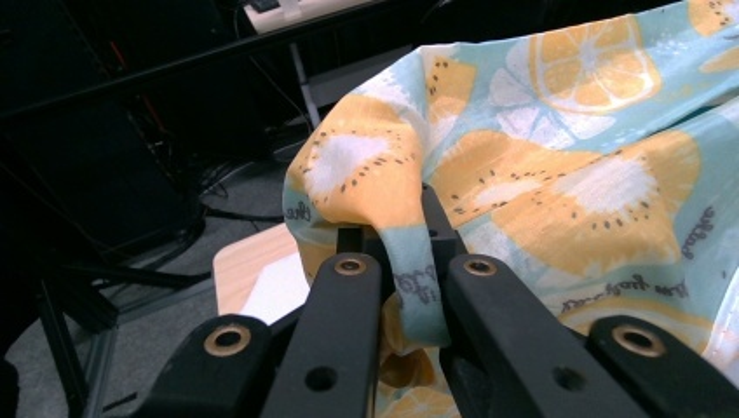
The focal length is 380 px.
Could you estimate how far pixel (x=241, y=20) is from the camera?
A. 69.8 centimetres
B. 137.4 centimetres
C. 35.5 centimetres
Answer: B
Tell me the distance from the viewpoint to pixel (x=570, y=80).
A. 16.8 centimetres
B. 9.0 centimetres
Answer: A
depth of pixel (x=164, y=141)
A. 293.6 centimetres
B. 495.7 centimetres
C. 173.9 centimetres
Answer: C
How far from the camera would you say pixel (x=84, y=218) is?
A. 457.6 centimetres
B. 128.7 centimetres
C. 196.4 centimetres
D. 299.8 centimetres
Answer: B
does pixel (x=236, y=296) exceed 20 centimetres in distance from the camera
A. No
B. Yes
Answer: B
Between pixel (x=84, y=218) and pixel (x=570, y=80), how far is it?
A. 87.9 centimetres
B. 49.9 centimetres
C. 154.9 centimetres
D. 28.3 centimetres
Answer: C
